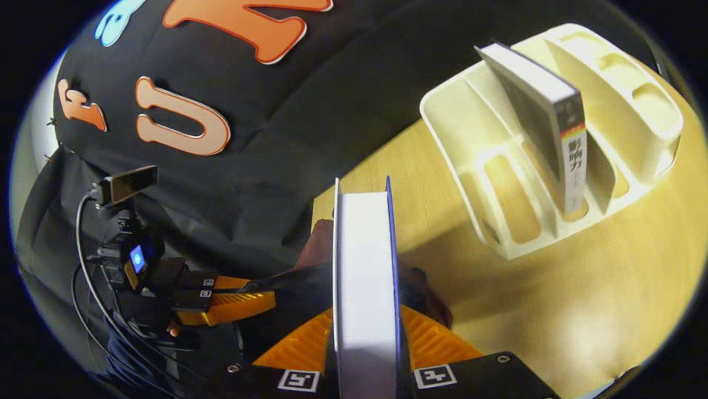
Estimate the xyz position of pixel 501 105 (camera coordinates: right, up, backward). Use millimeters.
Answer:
(237, 174, -306)

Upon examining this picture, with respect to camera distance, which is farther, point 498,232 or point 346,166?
point 346,166

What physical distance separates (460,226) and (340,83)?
0.378 meters

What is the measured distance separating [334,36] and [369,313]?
439 millimetres

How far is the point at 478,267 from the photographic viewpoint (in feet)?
1.067

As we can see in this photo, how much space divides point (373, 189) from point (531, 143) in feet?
1.296

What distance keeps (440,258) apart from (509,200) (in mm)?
161

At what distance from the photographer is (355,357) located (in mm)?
90

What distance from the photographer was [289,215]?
31.07 inches

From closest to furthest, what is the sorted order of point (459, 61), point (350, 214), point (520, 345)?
point (350, 214)
point (520, 345)
point (459, 61)

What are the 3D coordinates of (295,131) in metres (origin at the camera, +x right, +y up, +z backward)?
(-0.137, 0.182, -0.536)

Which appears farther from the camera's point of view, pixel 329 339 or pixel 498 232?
pixel 498 232

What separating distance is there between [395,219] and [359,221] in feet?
1.284

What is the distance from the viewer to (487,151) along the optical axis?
0.384 metres

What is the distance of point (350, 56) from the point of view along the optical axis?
0.366m

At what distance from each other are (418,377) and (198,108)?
582 millimetres

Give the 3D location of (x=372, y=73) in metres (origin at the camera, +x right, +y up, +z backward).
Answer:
(0.035, 0.281, -0.409)

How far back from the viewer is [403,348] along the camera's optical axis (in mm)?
87

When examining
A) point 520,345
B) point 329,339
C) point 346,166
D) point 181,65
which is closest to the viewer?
point 329,339

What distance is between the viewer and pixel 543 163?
0.289 metres

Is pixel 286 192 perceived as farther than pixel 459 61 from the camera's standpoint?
Yes

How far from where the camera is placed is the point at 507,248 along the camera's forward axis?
0.982ft

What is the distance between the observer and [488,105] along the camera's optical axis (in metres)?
0.308
